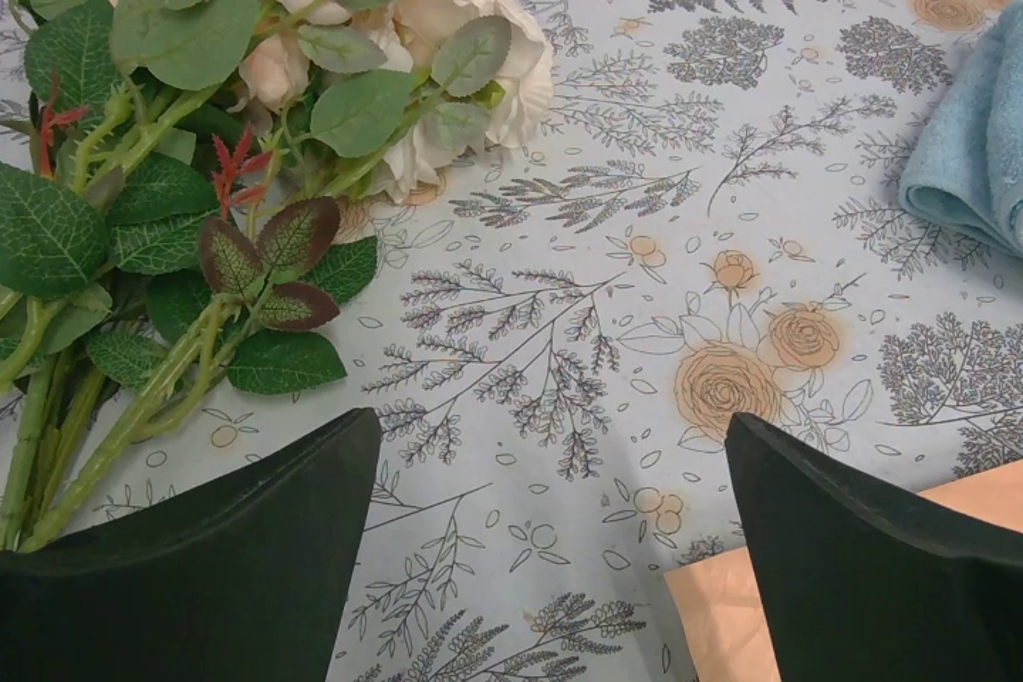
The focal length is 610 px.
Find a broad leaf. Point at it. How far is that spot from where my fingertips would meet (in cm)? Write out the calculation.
Where the fingertips would meet: pixel (556, 424), depth ≈ 14.9 cm
Broad leaf: pixel (284, 363), depth ≈ 20.7 cm
Forward = object depth - fingertip depth = 20.7 - 14.9 = 5.8 cm
Right of the fingertips ≈ -9.3 cm
Down from the fingertips ≈ -1.3 cm
Straight-line distance = sqrt(forward^2 + right^2 + down^2) = sqrt(5.8^2 + (-9.3)^2 + (-1.3)^2) = 11.0 cm
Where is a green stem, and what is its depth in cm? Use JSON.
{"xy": [41, 380], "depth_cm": 18.8}
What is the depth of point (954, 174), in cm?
25.2
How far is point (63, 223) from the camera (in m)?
0.179
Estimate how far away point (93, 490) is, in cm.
20.0
